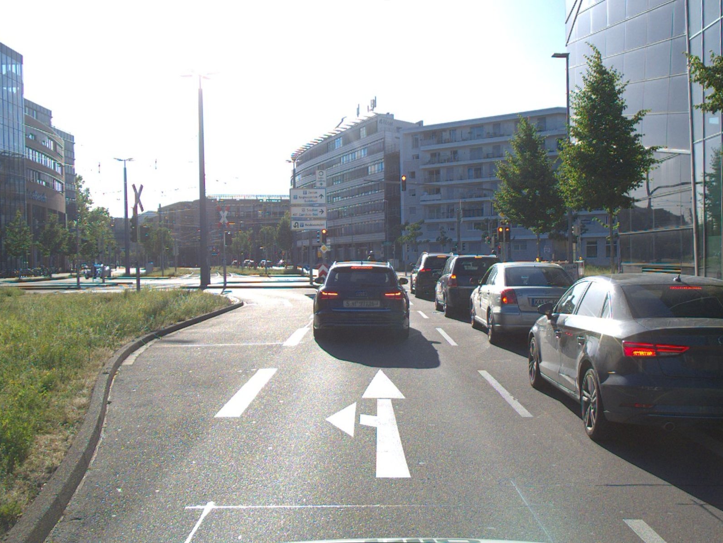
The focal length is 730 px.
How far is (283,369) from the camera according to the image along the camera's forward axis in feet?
32.9

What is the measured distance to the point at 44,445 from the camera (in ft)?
19.0

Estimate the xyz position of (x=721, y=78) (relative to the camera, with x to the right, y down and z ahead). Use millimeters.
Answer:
(6052, -3090, 12061)

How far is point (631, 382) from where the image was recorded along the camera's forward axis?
5708 millimetres

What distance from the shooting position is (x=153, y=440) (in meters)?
6.23

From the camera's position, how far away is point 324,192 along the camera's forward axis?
3968 cm

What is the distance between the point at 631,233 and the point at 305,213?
16.8m

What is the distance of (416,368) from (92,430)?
5019 millimetres

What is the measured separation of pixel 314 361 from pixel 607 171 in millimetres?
13994

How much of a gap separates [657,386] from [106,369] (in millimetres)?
6690

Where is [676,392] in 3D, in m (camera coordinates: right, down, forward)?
(2.39, 0.88, 5.49)

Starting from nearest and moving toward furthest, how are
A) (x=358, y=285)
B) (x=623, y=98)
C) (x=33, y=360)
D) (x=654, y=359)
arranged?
(x=654, y=359) < (x=33, y=360) < (x=358, y=285) < (x=623, y=98)

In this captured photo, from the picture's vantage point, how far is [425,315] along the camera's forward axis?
1924 cm

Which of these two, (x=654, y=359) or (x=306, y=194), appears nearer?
(x=654, y=359)

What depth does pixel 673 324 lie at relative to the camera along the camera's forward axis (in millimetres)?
5597

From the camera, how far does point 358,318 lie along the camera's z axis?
508 inches

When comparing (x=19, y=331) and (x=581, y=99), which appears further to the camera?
(x=581, y=99)

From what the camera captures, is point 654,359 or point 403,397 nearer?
point 654,359

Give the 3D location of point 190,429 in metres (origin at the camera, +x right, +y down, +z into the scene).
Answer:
(-1.54, 1.35, 6.63)

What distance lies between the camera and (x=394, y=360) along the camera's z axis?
10.8 meters

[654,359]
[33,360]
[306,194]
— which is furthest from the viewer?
[306,194]

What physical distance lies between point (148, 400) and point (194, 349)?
447cm

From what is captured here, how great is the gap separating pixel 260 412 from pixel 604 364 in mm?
3305
